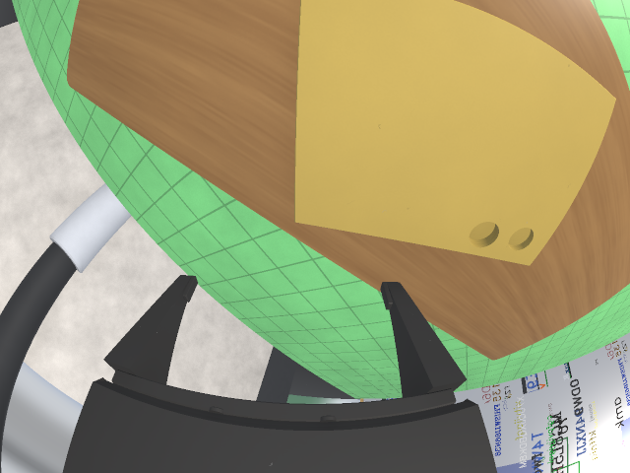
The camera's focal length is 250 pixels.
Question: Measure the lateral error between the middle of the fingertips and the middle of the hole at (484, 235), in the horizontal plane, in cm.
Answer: Around 10.1 cm.

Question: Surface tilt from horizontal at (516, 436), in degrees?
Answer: Around 90 deg.

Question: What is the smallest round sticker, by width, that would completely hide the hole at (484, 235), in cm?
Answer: Around 1.8 cm.

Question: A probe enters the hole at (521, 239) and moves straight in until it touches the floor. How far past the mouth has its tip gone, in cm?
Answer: Around 0.4 cm.

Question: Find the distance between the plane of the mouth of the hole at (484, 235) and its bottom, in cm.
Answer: Around 0.6 cm.

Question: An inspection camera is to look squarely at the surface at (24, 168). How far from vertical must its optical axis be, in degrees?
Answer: Around 90 deg.

